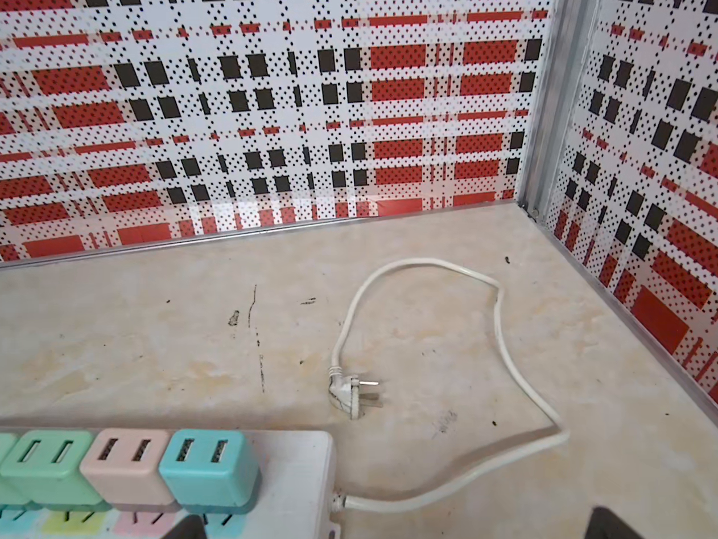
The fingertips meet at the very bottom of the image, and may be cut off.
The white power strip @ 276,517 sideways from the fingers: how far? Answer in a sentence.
Lining my fingers up with the white power strip @ 276,517 takes a sideways move of 0.065 meters left.
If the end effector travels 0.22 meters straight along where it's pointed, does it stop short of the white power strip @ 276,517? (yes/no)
no
